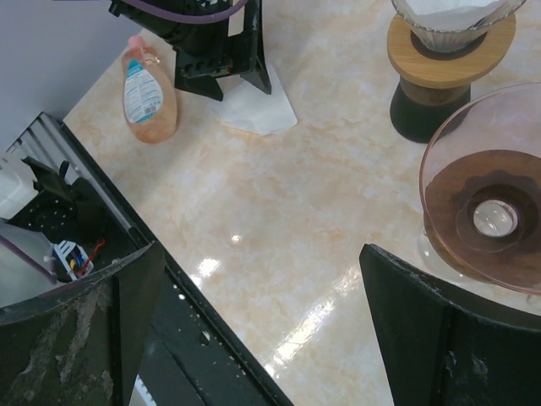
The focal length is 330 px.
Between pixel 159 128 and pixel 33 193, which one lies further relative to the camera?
pixel 159 128

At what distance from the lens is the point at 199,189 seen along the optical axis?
494mm

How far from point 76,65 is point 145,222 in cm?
38.7

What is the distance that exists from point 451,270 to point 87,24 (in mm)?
731

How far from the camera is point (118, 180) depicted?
55.0 cm

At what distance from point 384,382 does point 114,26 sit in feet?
2.490

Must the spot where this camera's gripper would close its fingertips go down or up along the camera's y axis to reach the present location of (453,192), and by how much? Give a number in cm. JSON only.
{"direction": "up", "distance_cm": 3.0}

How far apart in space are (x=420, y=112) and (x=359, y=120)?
0.310 feet

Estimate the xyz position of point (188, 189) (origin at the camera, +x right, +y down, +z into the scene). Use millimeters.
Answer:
(-123, -24, 500)

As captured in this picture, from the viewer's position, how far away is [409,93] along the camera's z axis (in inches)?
13.56

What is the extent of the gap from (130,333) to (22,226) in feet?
1.301

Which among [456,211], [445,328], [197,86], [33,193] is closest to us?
[445,328]

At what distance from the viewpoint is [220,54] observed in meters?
0.400

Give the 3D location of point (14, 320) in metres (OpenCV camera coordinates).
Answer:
(-0.052, 0.023, 0.067)

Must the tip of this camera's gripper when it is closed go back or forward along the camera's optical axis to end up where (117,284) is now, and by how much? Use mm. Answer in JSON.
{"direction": "back", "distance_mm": 47}

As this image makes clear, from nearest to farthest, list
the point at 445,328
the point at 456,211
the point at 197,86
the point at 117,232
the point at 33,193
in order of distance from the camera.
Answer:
the point at 445,328
the point at 456,211
the point at 33,193
the point at 197,86
the point at 117,232

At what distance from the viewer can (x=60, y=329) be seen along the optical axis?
0.241 ft

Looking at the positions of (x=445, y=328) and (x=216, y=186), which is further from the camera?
(x=216, y=186)

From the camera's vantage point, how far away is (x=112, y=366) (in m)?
0.099

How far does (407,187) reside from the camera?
0.399m

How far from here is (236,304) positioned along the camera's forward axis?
0.429 m

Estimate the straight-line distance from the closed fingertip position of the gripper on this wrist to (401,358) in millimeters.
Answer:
70

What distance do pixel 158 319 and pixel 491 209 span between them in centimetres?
41.1

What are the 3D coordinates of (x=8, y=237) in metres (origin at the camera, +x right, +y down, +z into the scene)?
(-0.474, 0.057, 0.593)

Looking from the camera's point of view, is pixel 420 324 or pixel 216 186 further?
pixel 216 186

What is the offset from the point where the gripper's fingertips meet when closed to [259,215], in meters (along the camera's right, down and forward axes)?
(-0.011, -0.007, 0.303)

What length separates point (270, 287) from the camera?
42.0cm
